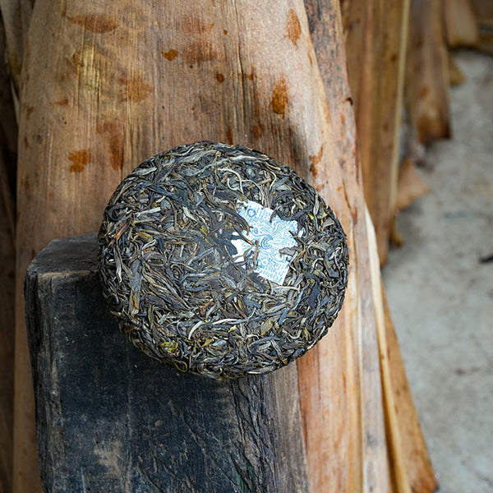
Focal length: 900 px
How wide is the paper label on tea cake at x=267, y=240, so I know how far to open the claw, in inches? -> 1.9 in.
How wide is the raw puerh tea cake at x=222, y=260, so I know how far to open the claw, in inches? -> 7.5 in.
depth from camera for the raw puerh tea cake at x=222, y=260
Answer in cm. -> 67.2 cm.
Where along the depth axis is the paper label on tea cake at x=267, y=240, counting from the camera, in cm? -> 68.0 cm.
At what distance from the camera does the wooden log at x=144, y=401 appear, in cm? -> 75.0 cm.
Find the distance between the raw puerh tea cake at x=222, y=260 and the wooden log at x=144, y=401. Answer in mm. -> 158 mm.
